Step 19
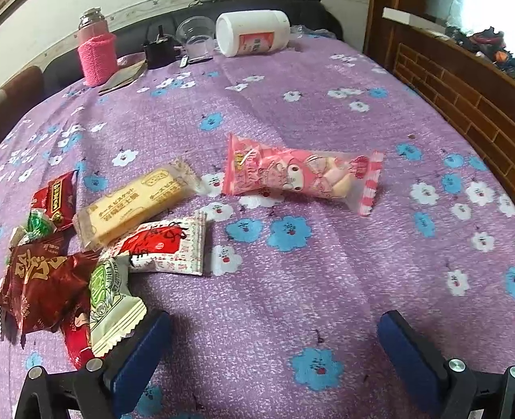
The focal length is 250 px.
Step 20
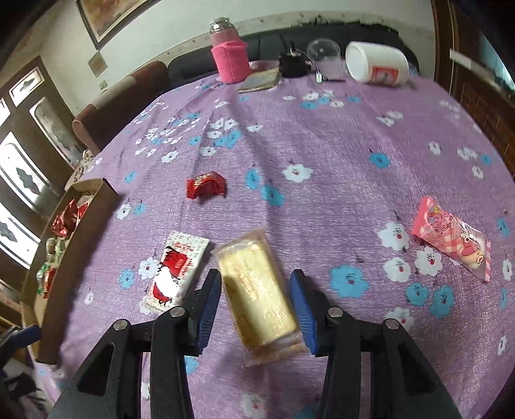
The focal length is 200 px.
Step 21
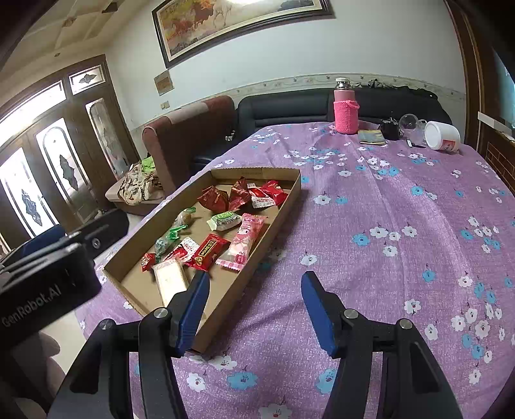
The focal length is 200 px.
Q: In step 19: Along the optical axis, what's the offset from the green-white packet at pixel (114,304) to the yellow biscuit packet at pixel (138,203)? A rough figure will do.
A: 6 cm
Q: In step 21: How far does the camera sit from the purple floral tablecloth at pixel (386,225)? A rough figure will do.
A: 23 cm
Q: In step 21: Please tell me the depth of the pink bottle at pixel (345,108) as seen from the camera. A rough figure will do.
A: 49 cm
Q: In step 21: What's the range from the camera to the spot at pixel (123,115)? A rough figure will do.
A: 246 cm
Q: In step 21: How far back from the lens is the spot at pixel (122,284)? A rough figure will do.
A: 25 cm
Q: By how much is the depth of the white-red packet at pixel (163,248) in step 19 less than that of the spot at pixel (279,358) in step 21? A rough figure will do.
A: 2 cm
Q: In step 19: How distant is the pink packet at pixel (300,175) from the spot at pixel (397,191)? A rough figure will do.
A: 8 cm
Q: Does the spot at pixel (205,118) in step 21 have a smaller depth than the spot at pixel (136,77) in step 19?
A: No
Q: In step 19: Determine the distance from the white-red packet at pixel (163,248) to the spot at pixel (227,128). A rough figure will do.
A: 13 cm
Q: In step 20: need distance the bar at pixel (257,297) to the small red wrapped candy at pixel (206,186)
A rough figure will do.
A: 11 cm
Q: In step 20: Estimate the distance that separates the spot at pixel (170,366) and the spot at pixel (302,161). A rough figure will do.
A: 19 cm
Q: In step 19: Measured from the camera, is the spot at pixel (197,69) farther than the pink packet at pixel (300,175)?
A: Yes
